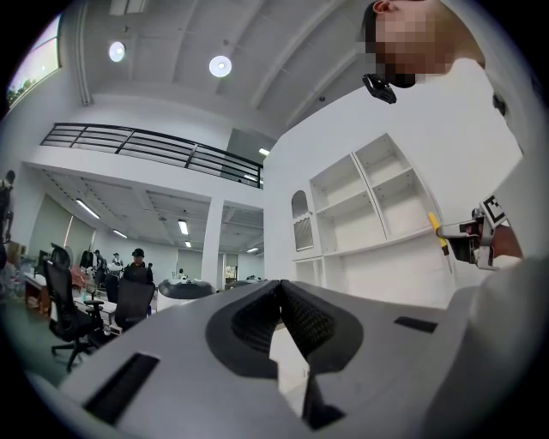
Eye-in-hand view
distance camera to the point at (204, 142) (metres) = 2.5
closer one (the point at (292, 164), the point at (377, 182)) = point at (377, 182)
the point at (271, 134) distance from viewpoint (metres) = 3.5
Euclidean distance the point at (377, 182) to the point at (182, 141) (metres) = 3.2
est. distance the point at (271, 134) to the point at (349, 159) (metres) = 3.4
range the point at (292, 164) to the point at (171, 122) (metres) = 3.1
distant one of the point at (349, 159), the point at (182, 141) = point at (182, 141)
the point at (171, 122) depth estimate (metres) = 2.1
